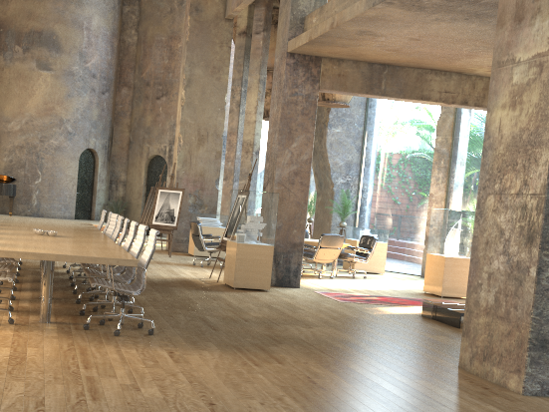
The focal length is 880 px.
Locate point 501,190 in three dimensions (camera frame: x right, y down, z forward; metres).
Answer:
(1.98, -0.13, 7.89)

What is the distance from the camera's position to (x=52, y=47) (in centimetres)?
2658

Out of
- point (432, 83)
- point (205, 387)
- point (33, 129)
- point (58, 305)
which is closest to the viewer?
point (205, 387)

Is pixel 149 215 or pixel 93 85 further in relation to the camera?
pixel 93 85

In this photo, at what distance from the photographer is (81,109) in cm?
2719

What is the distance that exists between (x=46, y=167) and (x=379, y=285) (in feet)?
44.5

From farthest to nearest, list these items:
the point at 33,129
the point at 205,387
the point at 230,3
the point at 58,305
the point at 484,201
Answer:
the point at 33,129 > the point at 230,3 > the point at 58,305 > the point at 484,201 > the point at 205,387

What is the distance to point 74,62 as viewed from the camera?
2695cm

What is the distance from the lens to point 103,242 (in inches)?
390

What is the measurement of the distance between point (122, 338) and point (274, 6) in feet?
52.4

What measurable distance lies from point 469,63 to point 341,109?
7.47 metres

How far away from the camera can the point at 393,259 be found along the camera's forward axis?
35.6m

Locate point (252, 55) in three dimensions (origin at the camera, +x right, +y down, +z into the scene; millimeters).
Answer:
(-532, -3505, 20825)

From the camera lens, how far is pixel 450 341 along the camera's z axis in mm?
10009

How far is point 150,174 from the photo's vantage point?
28.5m

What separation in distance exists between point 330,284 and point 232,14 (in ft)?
25.9

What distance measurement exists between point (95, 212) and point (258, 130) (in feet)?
30.2

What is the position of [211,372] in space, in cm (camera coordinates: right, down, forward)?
(-50, 132, 686)

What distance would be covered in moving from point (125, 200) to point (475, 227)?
72.2 feet

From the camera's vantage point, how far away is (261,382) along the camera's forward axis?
21.9ft

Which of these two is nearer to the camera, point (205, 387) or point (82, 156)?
point (205, 387)

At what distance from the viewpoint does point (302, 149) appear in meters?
14.7

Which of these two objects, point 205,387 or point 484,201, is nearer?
point 205,387
